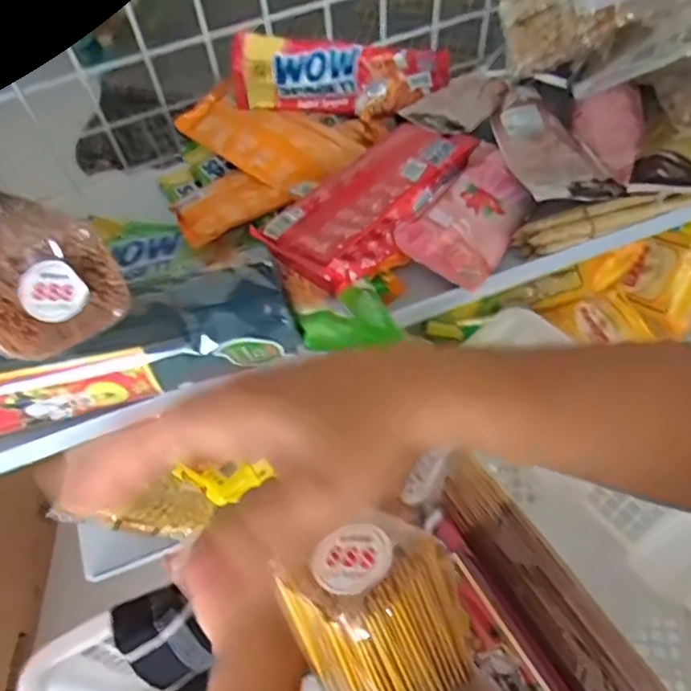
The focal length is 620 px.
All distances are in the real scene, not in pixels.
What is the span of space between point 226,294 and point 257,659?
0.259 meters

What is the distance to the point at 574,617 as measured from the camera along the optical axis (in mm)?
508

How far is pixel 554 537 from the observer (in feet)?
1.951

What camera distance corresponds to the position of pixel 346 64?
2.206ft

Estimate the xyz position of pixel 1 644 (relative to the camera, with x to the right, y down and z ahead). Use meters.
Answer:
(-0.628, 0.546, 1.135)

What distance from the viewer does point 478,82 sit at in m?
0.668

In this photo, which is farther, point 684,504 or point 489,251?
point 489,251

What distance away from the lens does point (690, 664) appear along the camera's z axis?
0.535 m

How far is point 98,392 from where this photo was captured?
0.493 m

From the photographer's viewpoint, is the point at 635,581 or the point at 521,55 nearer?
the point at 635,581

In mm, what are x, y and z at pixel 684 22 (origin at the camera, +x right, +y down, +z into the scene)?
(314, -299, 576)

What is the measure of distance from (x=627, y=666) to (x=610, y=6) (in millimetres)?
587

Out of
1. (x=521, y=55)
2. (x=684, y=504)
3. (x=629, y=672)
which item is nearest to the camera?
(x=684, y=504)

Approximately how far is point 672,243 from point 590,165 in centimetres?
32.7

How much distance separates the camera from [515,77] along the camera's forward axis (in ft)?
2.135

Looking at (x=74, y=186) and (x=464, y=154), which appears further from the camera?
(x=74, y=186)

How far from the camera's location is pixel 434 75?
717 mm

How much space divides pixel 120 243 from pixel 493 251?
0.358 metres

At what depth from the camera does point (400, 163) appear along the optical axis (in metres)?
0.592

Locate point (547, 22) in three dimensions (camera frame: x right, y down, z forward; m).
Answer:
(0.203, -0.325, 0.625)

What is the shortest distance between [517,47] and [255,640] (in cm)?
59.5

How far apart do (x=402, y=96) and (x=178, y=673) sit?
59.1 cm

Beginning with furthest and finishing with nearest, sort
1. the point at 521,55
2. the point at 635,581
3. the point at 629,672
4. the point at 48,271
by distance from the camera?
the point at 521,55
the point at 635,581
the point at 629,672
the point at 48,271
